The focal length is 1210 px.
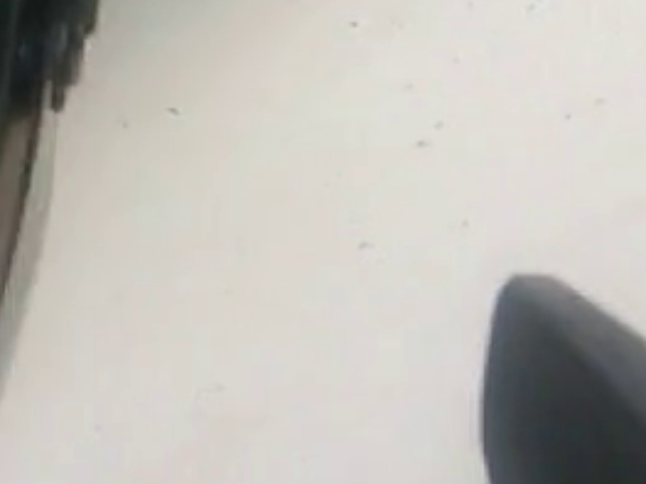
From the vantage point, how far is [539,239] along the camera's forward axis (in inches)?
11.72

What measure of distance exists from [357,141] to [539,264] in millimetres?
52

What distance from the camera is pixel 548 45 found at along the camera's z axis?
0.295 meters

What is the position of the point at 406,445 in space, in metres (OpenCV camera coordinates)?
(0.019, 0.048, 0.299)

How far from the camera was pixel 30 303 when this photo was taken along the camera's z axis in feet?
0.953

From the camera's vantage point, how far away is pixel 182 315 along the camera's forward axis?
11.56 inches

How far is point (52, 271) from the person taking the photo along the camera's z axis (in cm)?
29.0

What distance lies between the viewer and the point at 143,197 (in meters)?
0.290

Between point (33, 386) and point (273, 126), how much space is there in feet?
0.284

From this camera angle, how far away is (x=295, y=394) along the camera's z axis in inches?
11.68

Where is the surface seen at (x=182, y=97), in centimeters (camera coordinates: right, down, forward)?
(-3.4, -3.5, 28.8)

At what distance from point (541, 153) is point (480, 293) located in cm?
3.6

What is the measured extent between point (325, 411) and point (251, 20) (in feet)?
0.314

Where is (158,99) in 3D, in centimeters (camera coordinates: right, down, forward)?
(-3.9, -3.4, 28.8)

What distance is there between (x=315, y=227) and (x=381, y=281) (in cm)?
2.0

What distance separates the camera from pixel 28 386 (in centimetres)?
29.2

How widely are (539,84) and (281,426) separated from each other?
10.2 centimetres

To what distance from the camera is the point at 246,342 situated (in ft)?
0.968
